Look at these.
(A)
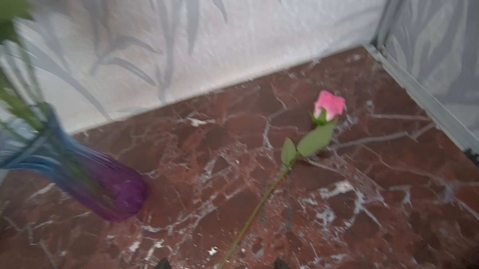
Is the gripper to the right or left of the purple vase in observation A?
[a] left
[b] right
b
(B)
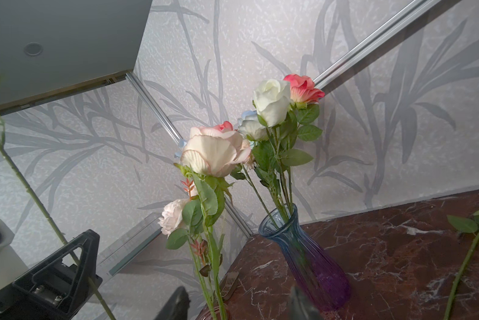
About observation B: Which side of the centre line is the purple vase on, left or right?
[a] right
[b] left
a
